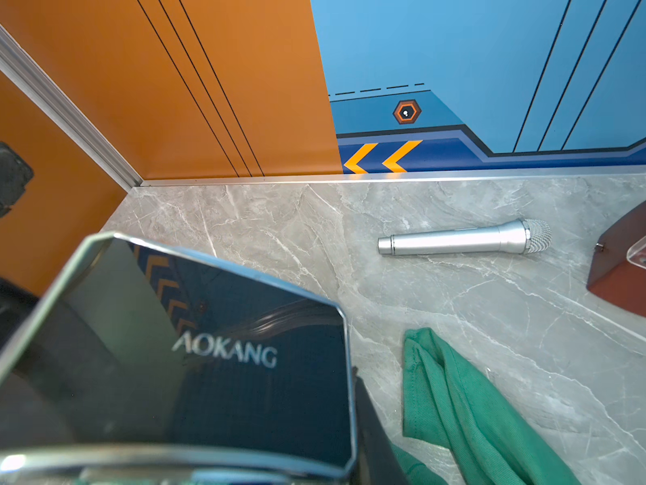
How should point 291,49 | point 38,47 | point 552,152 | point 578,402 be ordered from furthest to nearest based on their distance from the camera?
point 38,47, point 552,152, point 291,49, point 578,402

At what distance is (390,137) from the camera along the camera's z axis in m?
0.522

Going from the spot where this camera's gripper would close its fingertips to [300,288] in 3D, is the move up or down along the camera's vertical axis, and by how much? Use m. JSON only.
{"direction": "up", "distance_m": 0.036}

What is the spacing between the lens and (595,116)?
42.5cm

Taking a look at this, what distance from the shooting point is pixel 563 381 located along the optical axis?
1.042ft

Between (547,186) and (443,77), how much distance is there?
248mm

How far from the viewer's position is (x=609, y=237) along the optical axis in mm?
367

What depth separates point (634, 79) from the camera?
1.244ft

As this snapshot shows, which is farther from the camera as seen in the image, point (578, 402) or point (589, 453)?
point (578, 402)

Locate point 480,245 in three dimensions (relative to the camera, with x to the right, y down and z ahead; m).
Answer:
(0.233, 0.004, 0.403)

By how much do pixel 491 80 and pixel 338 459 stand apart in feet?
1.694

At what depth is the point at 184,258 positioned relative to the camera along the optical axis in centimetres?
6.9

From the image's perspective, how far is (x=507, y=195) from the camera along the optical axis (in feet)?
1.541

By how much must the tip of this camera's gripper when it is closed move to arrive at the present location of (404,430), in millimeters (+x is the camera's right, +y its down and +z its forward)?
(95, 157, 228)

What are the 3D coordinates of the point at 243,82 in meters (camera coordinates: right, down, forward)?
(-0.146, -0.274, 0.492)

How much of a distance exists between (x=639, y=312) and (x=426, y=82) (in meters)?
0.399

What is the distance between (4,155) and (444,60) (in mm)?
484

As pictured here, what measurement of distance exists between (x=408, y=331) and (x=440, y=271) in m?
0.104

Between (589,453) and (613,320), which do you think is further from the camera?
(613,320)

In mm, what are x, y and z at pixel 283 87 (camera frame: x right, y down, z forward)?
(-72, -261, 485)

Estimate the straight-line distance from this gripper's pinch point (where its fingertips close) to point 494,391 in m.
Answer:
0.305

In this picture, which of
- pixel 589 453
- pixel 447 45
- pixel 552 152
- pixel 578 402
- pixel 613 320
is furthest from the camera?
pixel 552 152

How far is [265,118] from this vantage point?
541 millimetres

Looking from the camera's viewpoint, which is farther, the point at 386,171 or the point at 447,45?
the point at 386,171

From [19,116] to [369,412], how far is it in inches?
33.40

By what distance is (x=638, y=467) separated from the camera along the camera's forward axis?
0.888ft

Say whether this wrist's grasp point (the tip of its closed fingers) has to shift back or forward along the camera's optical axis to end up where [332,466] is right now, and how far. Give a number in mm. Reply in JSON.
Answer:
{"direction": "back", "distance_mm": 37}
